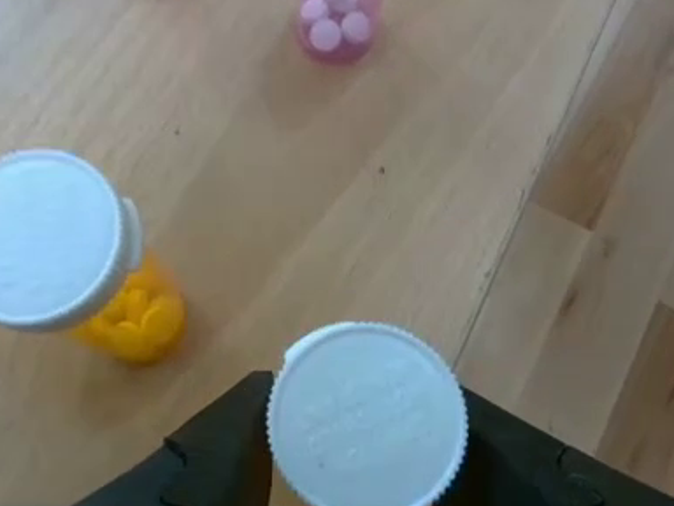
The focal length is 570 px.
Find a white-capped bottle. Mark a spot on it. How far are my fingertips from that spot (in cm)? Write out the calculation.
Where the fingertips would meet: pixel (356, 400), depth ≈ 11.0 cm
White-capped bottle: pixel (365, 419), depth ≈ 7.1 cm
Ahead = object depth − fingertip depth = 7.1 − 11.0 = -3.9 cm
Right of the fingertips ≈ -0.2 cm
Down from the fingertips ≈ -0.4 cm
Distance = √(ahead² + right² + down²) = √((-3.9)² + (-0.2)² + (-0.4)²) = 3.9 cm
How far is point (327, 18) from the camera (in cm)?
15.3
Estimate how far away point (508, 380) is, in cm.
29.0
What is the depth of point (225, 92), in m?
0.158
